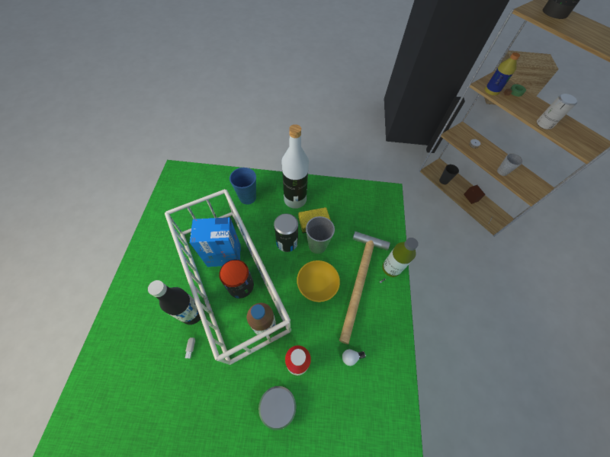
The estimated depth of the bulb at (352, 356) from the camera is two feet.
The straight-line distance between the spot at (311, 132) and the bulb at (352, 356) is five feet.
The camera sees the spot at (528, 410) at a depth of four feet.
The spot at (426, 28) appears at a camera distance of four feet.
Between the bottle at (295, 170) and the spot at (311, 132), the object deeper in the scene is the spot at (311, 132).
As far as I can tell, the spot at (561, 306) is five feet from the camera.
